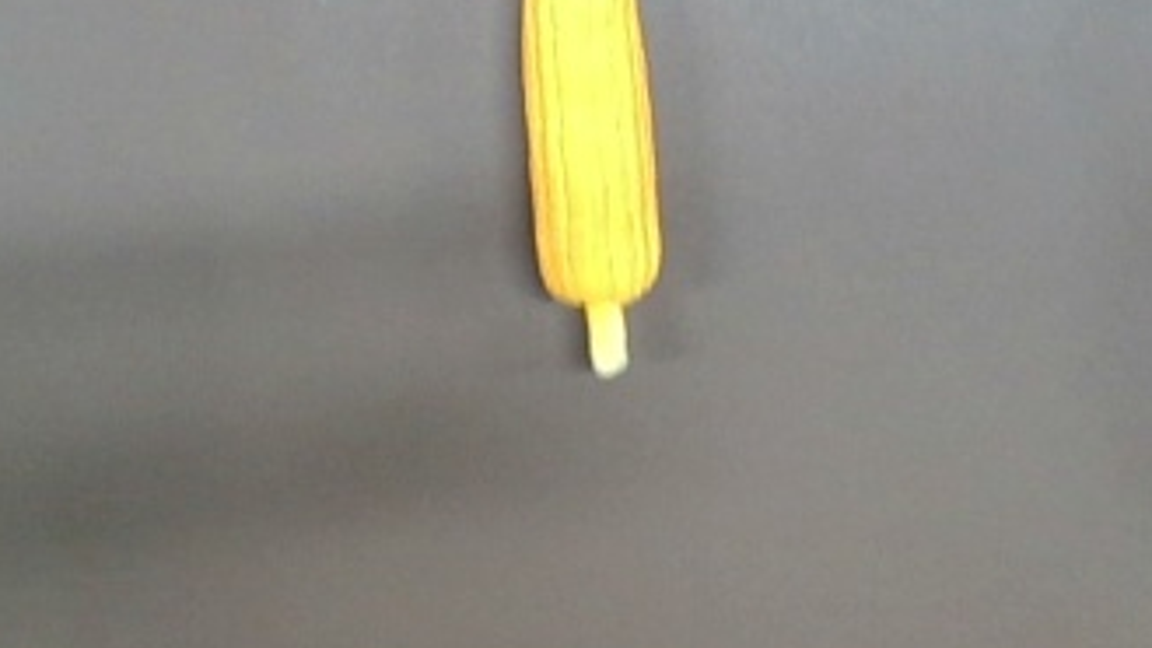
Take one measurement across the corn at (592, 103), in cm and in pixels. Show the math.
True span ≈ 4.8 cm
Opposite edges: (525, 109), (651, 99)
Span in pixels = √((651 − 525)² + (109 − 99)²) = 126 px
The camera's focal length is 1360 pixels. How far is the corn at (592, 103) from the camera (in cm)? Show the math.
Depth = focal length × true span ÷ span in pixels = 1360 × 4.8 ÷ 126 = 51.8 cm
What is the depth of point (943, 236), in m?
0.559
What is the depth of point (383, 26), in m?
0.550
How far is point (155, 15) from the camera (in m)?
0.550
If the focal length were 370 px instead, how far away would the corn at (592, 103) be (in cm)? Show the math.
Depth = focal length × true span ÷ span in pixels = 370 × 4.8 ÷ 126 = 14.1 cm
